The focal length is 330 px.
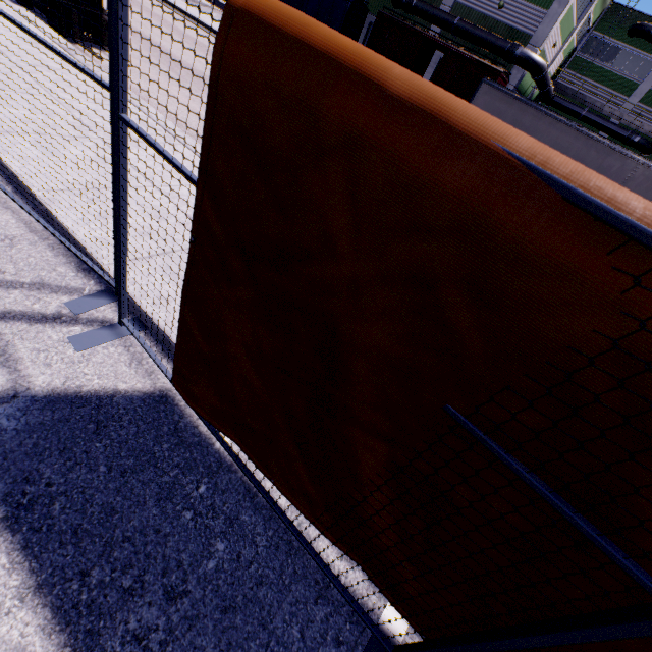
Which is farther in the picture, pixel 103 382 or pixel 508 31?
pixel 508 31

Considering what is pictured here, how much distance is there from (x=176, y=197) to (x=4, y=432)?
319 cm

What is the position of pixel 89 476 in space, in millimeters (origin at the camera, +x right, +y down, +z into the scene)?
(-1379, 875, 1897)

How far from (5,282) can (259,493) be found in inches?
101

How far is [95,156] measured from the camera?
4.07 m

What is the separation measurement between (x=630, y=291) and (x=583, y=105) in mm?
50489

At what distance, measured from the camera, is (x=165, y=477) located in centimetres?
204

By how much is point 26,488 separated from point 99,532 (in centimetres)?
46

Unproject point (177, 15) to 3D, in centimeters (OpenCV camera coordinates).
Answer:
(-811, -1698, 1784)

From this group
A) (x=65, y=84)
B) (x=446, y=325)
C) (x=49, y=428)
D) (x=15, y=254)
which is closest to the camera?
(x=446, y=325)

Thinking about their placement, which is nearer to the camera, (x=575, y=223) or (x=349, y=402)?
(x=575, y=223)

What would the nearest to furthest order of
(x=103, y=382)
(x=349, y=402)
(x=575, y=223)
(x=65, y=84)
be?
(x=575, y=223) → (x=349, y=402) → (x=103, y=382) → (x=65, y=84)

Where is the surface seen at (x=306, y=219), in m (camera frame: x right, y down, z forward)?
(-0.07, -0.35, 1.09)

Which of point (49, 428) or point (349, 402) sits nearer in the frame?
point (349, 402)

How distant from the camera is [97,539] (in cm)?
172

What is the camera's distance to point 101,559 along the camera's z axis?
1.67 m

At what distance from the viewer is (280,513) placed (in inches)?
81.0

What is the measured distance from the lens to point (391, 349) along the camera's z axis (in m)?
1.11

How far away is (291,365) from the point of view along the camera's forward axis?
142 centimetres

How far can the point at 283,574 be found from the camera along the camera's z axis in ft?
6.33

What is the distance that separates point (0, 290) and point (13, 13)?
8.40 m

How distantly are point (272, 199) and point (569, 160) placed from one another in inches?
33.0

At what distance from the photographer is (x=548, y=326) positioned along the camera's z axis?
2.70ft
